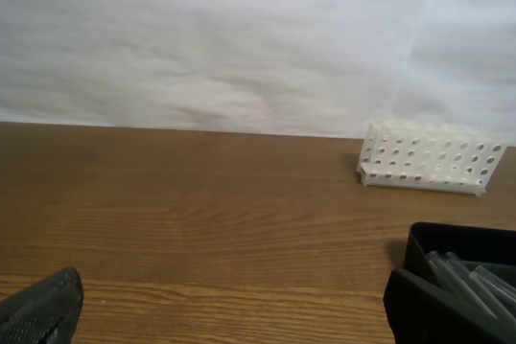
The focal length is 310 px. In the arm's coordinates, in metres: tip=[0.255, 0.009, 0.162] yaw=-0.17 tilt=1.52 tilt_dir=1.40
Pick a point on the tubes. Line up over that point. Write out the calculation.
Tubes: pixel (481, 286)
Where the gripper would land: below the picture
Gap right in the picture ≈ 0.250 m
Gap up in the picture ≈ 0.152 m
Picture right, in the arm's axes = (cos(yaw), sin(yaw)) = (cos(-0.17), sin(-0.17)) = (0.986, -0.169)
Picture up, in the arm's axes = (-sin(yaw), cos(yaw)) = (0.169, 0.986)
Move = gap right · picture right + gap up · picture up = 0.250 · (0.986, -0.169) + 0.152 · (0.169, 0.986) = (0.272, 0.108) m
Goal = tip + move = (0.255, 0.009) + (0.272, 0.108) = (0.527, 0.117) m
Length of the move = √(0.272² + 0.108²) = 0.293 m
Already lined up (within 0.02 m)? 0.293 ≥ 0.02, so no
